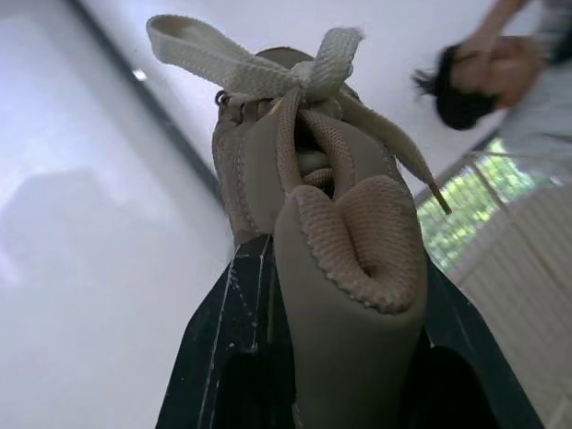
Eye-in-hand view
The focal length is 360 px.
nearer to lens (the person at (505, 66) / point (338, 422))	point (338, 422)
nearer to lens (point (240, 154) / point (218, 318))	point (218, 318)
nearer to lens (point (390, 268) / point (280, 67))	point (390, 268)
point (250, 98) range from camera (mm)	106
point (362, 117) z distance from camera (mm)	111
distance point (218, 318) to the person at (505, 66) (mm)	1034
